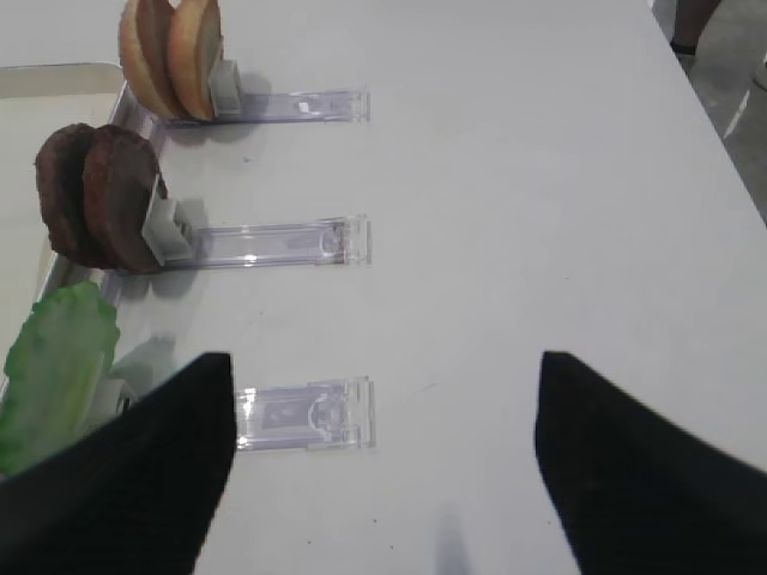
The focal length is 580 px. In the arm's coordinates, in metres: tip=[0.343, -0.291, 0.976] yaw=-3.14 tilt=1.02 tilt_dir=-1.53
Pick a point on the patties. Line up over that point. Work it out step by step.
Patties: pixel (102, 198)
Where the gripper would land: (404, 568)
Gap right in the picture ~ -0.161 m
Gap up in the picture ~ 0.168 m
Picture right, in the arm's axes = (cos(yaw), sin(yaw)) = (cos(-3.14), sin(-3.14)) = (-1.000, -0.002)
Picture up, in the arm's axes = (-sin(yaw), cos(yaw)) = (0.002, -1.000)
Move = gap right * picture right + gap up * picture up = -0.161 * (-1.000, -0.002) + 0.168 * (0.002, -1.000) = (0.161, -0.168) m
Goal = tip + move = (0.343, -0.291) + (0.161, -0.168) = (0.504, -0.459) m
Distance to move = sqrt(0.161**2 + (-0.168)**2) = 0.233 m
Lined up to begin with (within 0.02 m)? 0.233 >= 0.02, so no
